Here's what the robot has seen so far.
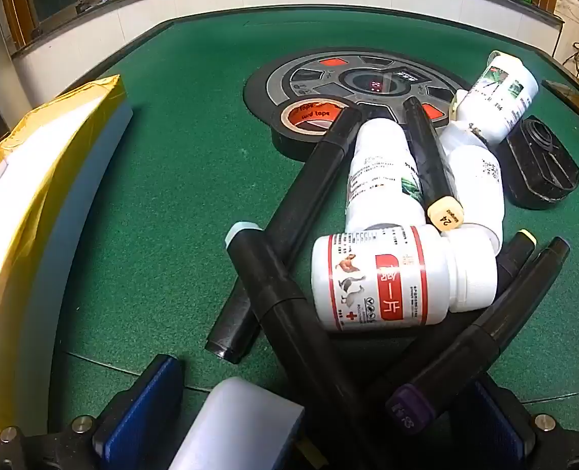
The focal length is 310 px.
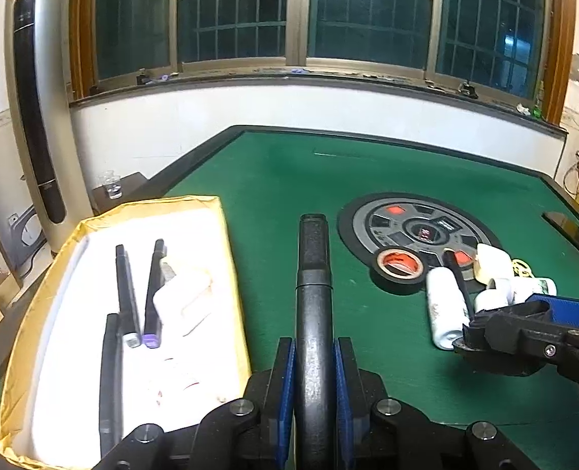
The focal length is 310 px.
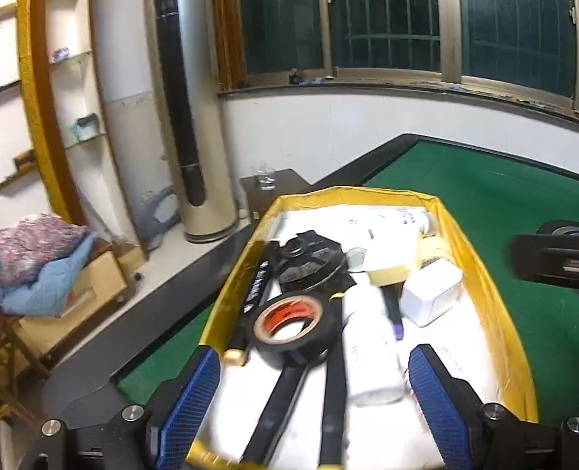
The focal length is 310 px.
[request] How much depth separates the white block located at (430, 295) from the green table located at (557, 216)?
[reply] 15 centimeters
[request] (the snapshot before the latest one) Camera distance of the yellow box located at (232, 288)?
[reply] 22 centimeters
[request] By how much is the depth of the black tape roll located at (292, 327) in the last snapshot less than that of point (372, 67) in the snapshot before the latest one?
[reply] 106 centimeters
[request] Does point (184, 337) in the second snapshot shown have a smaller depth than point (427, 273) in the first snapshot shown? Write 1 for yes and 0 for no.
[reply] 0
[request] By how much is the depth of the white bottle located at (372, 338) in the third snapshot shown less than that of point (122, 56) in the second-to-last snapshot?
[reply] 122 centimeters
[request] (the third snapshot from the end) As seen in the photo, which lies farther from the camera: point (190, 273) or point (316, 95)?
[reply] point (316, 95)
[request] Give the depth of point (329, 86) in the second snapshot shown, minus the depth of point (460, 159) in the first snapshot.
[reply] 110 centimeters
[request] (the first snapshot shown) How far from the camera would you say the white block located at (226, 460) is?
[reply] 6 centimeters
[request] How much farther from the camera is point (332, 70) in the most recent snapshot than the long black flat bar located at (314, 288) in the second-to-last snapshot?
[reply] 133 centimeters
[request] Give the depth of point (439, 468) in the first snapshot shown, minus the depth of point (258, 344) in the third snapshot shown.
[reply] -10 centimeters
